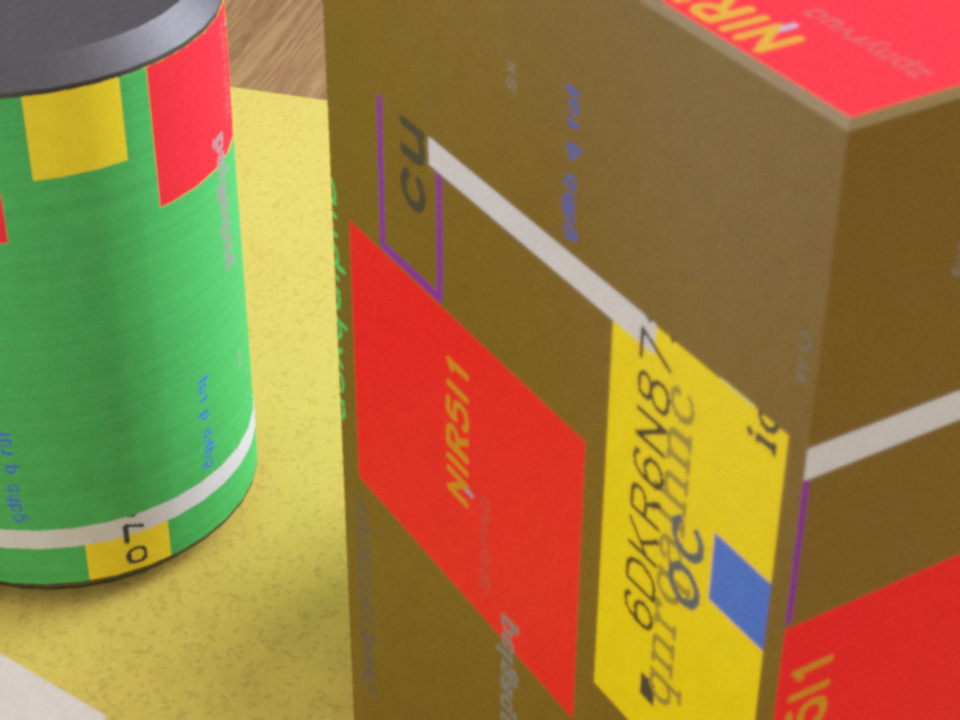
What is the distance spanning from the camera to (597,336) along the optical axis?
8.26 inches

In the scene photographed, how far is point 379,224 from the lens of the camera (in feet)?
0.83

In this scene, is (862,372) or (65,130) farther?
(65,130)

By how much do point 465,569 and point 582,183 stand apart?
2.94 inches

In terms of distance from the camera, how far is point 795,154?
0.17m

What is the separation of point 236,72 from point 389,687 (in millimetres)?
1718

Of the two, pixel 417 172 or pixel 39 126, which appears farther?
pixel 39 126

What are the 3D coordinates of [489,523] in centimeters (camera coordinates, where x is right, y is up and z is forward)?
(0.1, -2.1, 24.9)

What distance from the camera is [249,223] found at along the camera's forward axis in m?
0.48

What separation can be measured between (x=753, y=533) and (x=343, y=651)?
0.17 meters

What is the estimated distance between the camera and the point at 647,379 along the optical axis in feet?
0.67

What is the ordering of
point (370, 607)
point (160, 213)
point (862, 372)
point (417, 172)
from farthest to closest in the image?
point (160, 213), point (370, 607), point (417, 172), point (862, 372)

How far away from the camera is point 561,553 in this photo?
0.23 metres

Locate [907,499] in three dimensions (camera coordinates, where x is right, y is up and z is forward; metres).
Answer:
(0.043, -0.014, 0.194)

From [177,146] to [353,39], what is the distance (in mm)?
92

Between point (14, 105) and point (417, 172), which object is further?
point (14, 105)

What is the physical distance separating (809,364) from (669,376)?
0.081 feet

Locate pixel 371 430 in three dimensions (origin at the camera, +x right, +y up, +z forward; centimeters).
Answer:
(-1.5, -1.0, 27.5)

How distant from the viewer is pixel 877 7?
181 mm

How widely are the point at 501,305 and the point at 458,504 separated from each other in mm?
38

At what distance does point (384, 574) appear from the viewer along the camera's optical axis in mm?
287

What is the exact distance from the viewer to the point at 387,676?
29.9cm

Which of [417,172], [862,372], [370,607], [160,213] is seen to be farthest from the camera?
[160,213]
